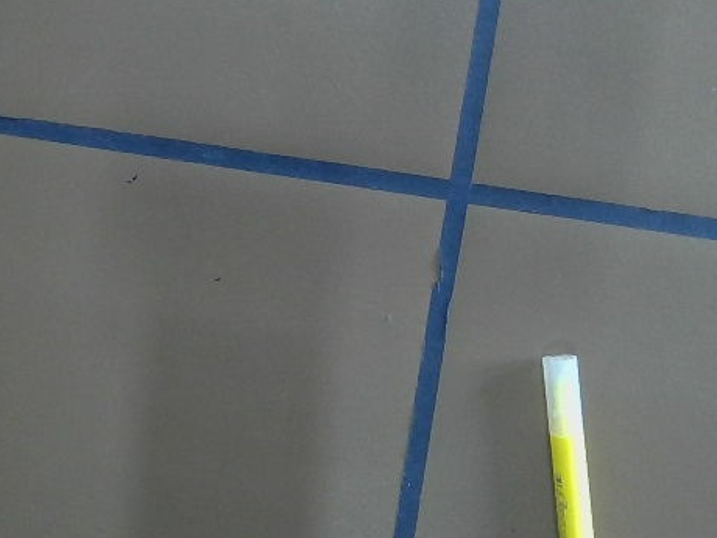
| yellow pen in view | Y |
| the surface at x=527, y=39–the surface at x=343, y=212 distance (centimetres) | 12.1 |
